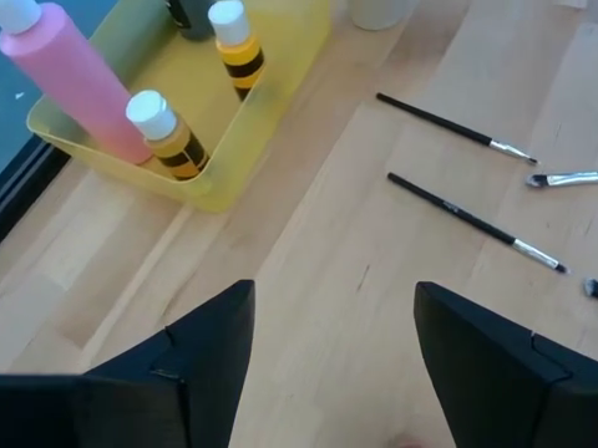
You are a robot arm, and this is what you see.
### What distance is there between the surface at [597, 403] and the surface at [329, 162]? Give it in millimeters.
304 millimeters

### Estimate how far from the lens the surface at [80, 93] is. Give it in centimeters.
30 centimeters

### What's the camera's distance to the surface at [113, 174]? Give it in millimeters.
375 millimeters

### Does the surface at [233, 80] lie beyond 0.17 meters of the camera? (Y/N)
Y

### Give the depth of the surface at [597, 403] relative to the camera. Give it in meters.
0.05 meters

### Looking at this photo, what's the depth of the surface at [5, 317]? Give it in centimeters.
34 centimeters

